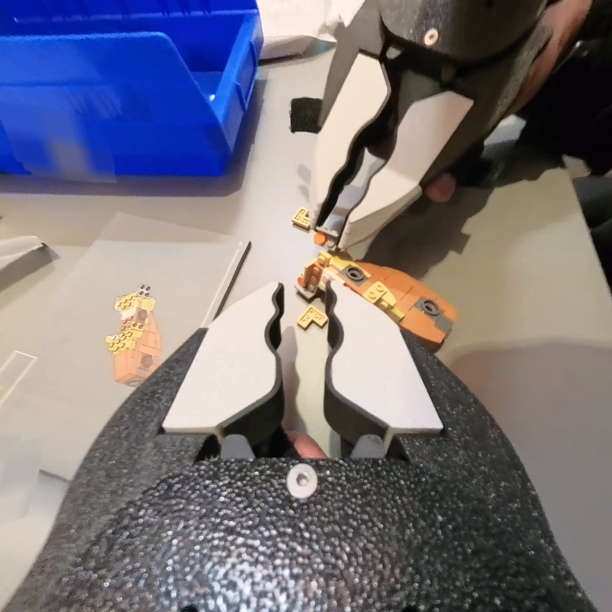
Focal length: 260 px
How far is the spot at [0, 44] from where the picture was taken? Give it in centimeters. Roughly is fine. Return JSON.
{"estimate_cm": 16}

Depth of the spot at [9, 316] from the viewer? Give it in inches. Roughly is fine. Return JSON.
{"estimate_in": 7}

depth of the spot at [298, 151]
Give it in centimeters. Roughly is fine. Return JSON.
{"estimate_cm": 26}

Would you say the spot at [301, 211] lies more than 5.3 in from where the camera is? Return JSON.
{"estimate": true}

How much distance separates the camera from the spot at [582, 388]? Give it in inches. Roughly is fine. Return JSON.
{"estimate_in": 6}

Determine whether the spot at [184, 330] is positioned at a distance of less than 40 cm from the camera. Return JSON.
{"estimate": true}

